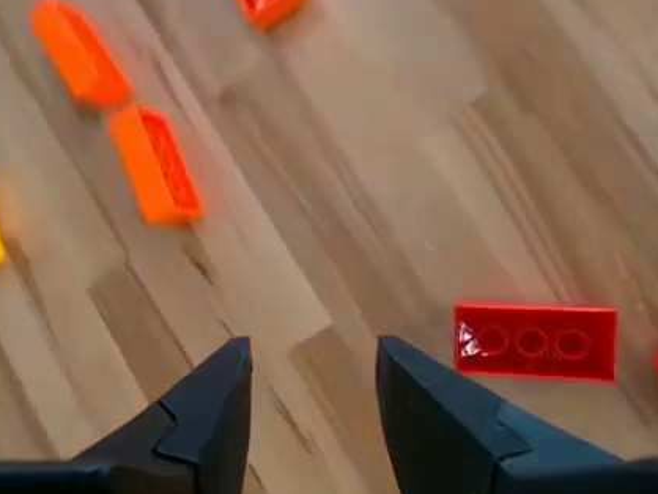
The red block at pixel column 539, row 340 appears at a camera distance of 8.7 in.
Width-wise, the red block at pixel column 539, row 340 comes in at 1.2 in.
